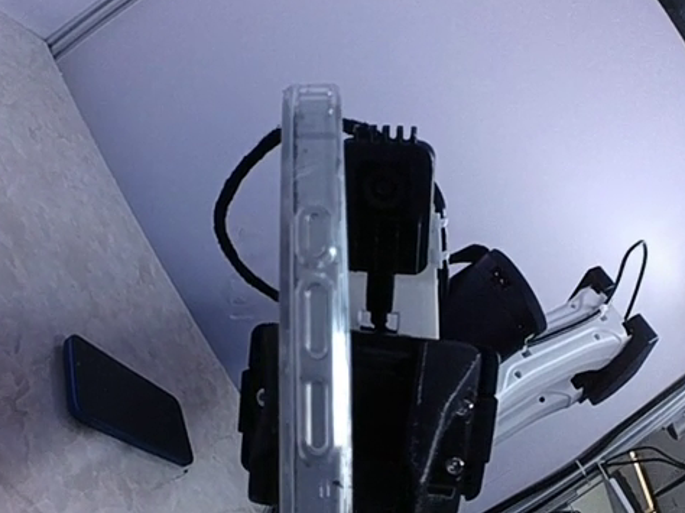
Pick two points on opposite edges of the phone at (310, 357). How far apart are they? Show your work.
Actual span ≈ 1.0 cm
Endpoints: (279, 357), (350, 357)
Apparent span = 350 − 279 = 71 px
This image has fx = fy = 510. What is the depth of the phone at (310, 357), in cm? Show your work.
Distance = focal length × actual span ÷ apparent span = 510 × 1.0 ÷ 71 = 7.2 cm
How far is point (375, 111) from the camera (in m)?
0.696
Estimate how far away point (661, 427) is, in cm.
66.5
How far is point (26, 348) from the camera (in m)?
0.305
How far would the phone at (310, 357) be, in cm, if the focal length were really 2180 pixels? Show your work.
Distance = focal length × actual span ÷ apparent span = 2180 × 1.0 ÷ 71 = 30.7 cm
